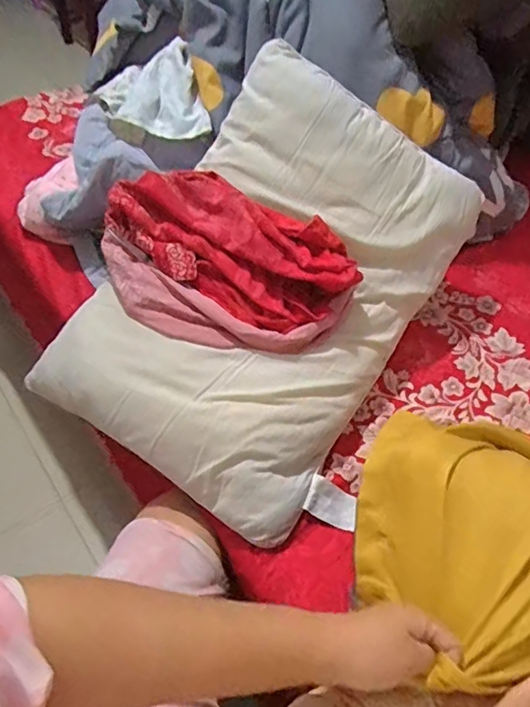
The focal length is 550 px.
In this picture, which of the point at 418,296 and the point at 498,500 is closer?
the point at 498,500

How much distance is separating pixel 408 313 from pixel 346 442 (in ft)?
0.714

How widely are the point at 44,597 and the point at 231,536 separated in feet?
1.052

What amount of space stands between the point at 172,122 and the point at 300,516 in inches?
26.08

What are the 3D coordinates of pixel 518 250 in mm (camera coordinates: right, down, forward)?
(483, -197, 1047)

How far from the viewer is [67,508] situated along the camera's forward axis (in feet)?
5.021

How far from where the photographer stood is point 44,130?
3.890 feet

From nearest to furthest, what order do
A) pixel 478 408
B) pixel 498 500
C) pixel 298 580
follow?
pixel 498 500
pixel 298 580
pixel 478 408

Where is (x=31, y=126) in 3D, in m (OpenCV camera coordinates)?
(-0.516, -0.502, 1.213)

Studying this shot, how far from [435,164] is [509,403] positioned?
37.5 centimetres

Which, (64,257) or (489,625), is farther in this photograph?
(64,257)

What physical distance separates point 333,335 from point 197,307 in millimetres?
192

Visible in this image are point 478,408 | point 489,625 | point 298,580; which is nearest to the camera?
point 489,625

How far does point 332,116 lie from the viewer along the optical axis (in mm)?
779

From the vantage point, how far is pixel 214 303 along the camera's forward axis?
708 millimetres

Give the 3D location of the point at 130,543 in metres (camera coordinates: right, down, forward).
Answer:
(-0.162, 0.228, 0.659)

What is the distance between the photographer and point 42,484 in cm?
184.0

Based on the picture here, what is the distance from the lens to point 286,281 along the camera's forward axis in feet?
2.417

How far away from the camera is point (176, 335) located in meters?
0.698

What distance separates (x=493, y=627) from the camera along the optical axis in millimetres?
437

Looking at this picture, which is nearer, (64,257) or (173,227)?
(173,227)

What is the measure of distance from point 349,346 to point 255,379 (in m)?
0.158

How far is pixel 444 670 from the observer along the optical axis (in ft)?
1.339
